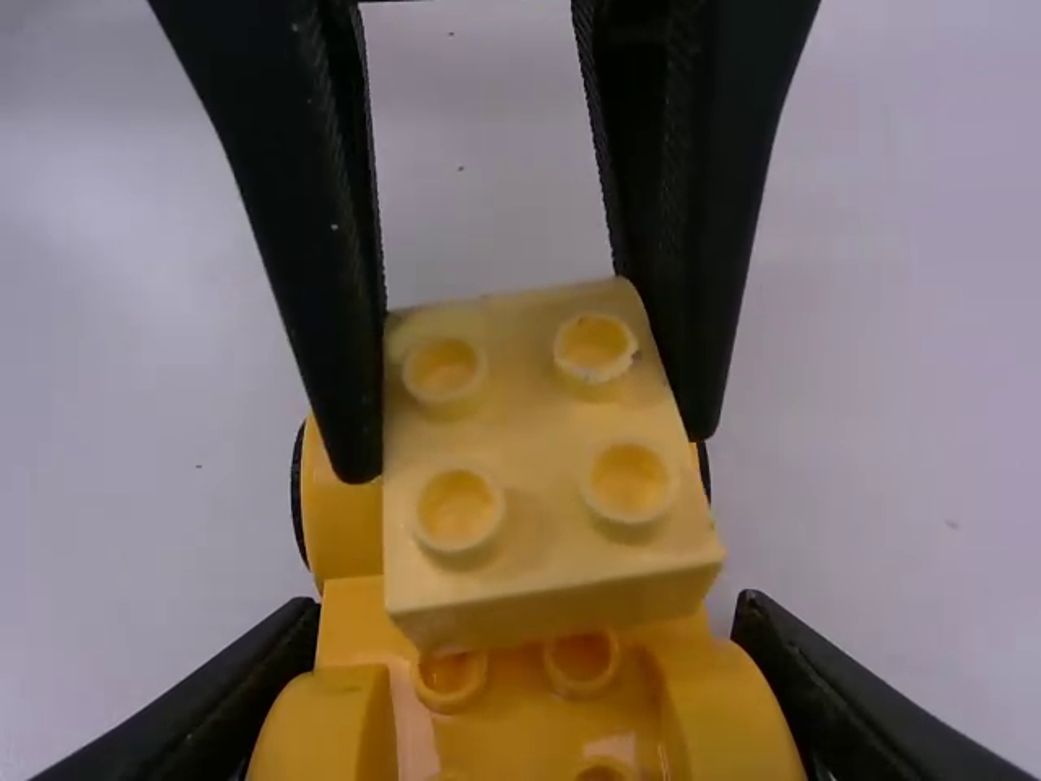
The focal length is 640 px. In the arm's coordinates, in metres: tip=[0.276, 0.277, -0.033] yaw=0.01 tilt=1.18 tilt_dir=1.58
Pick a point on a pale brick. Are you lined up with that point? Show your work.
Pale brick: at (531, 466)
Going straight down, the gripper lands at: (527, 631)
Error right in the picture ≈ 0.001 m
Error up in the picture ≈ 0.004 m
Picture right, in the arm's axes = (cos(yaw), sin(yaw)) = (cos(0.01), sin(0.01)) = (1.000, 0.010)
Picture up, in the arm's axes = (-sin(yaw), cos(yaw)) = (-0.010, 1.000)
Move = error right × picture right + error up × picture up = 0.001 × (1.000, 0.010) + 0.004 × (-0.010, 1.000) = (0.001, 0.004) m
New position = tip + move = (0.276, 0.277) + (0.001, 0.004) = (0.277, 0.281) m
Distance to move = √(0.001² + 0.004²) = 0.004 m
Lined up (within 0.02 m)? 0.004 < 0.02, so yes
